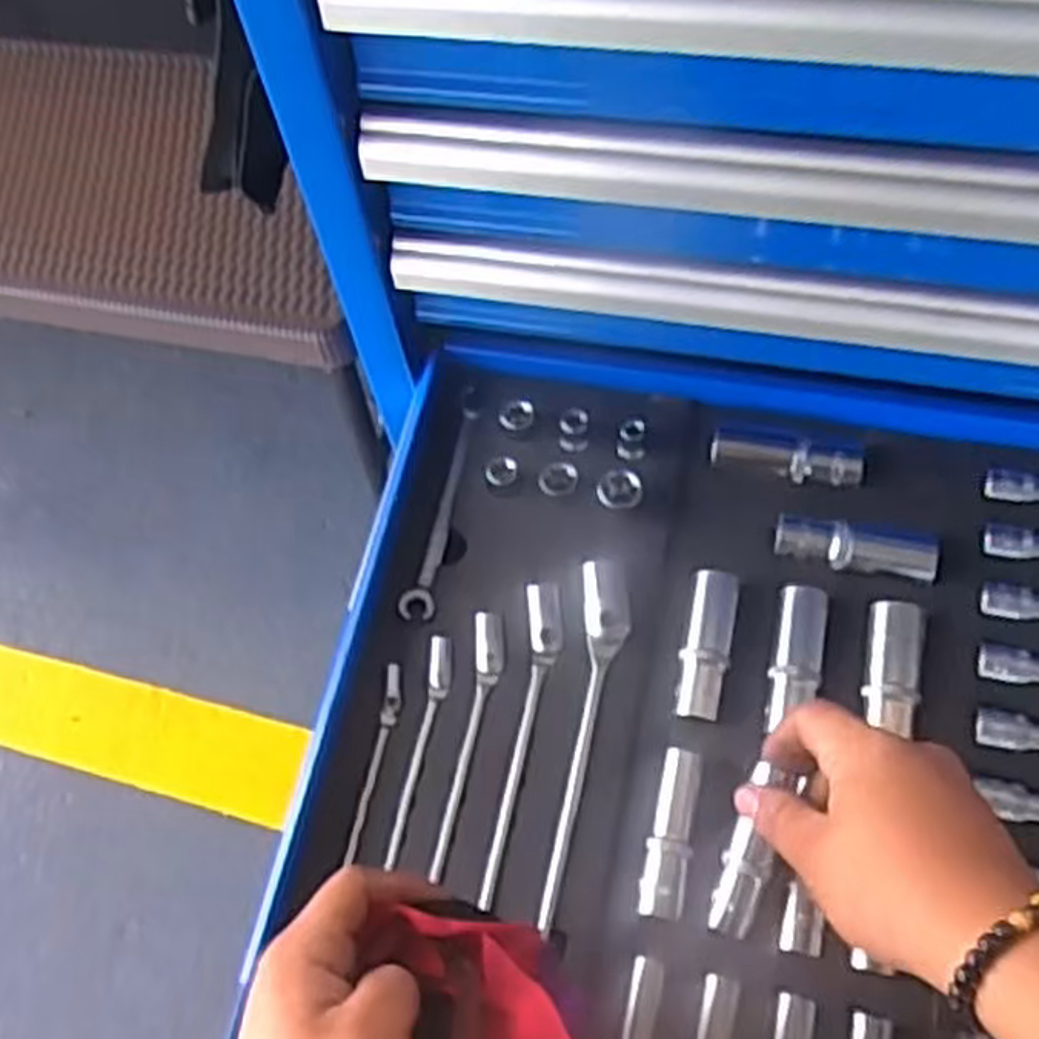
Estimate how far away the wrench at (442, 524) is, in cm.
59.7
